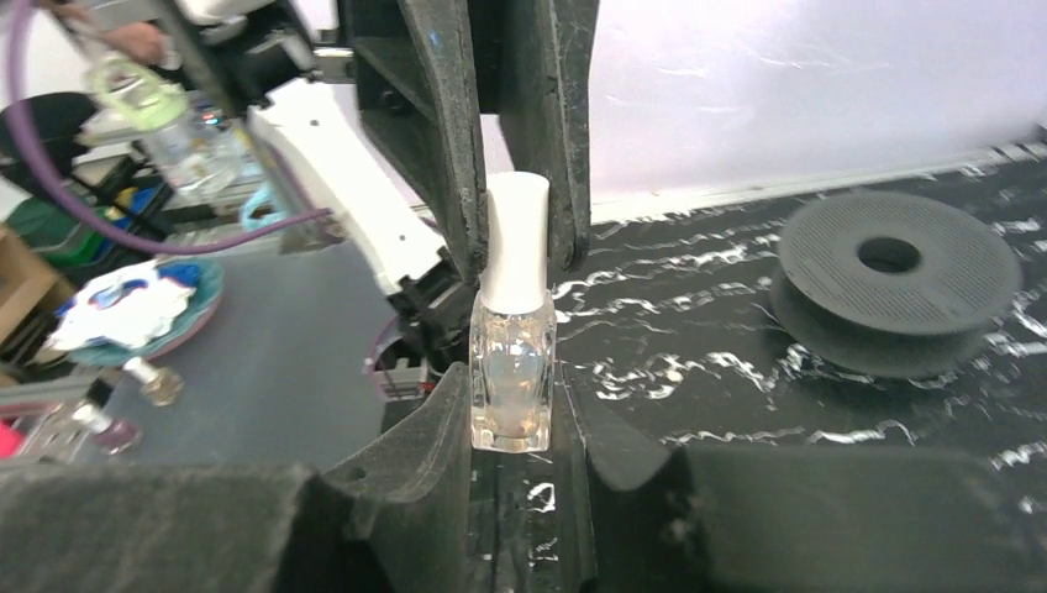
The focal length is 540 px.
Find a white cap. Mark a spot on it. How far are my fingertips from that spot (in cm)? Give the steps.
Where the fingertips would meet: at (496, 365), depth ≈ 14.9 cm
White cap: at (517, 190), depth ≈ 11.8 cm
Forward = object depth - fingertip depth = 11.8 - 14.9 = -3.1 cm
Right of the fingertips ≈ 0.6 cm
Down from the fingertips ≈ -4.2 cm
Total distance = √(forward² + right² + down²) = √((-3.1)² + 0.6² + (-4.2)²) = 5.3 cm
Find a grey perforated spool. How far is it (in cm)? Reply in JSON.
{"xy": [899, 277], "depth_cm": 49.2}
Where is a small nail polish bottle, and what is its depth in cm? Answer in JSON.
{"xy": [114, 433], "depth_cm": 59.2}
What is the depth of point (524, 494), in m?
0.489
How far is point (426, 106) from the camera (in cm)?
13.3
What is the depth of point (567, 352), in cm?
59.0
